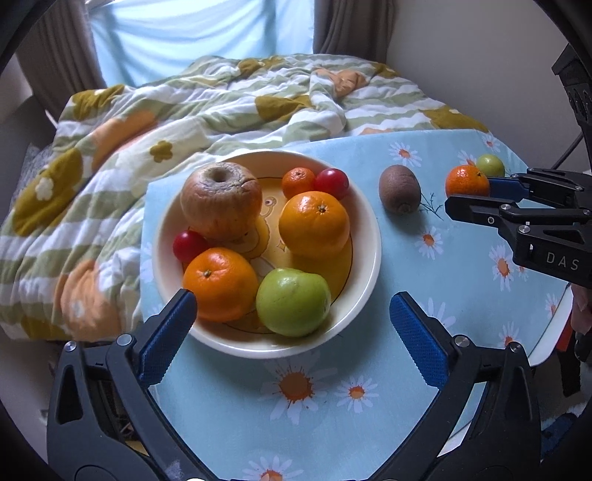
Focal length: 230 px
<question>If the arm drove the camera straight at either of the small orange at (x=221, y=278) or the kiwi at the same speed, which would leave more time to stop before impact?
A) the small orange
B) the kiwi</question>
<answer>B</answer>
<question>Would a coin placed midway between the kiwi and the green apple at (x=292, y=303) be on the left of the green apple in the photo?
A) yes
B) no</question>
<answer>B</answer>
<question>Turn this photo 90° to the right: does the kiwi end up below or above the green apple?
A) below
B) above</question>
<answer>A</answer>
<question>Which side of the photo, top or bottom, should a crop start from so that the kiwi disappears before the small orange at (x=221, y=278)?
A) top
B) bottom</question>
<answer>A</answer>
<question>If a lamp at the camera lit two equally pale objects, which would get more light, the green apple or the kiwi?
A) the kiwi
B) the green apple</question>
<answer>B</answer>
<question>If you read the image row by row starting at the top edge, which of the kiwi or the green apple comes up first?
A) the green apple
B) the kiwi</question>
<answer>B</answer>
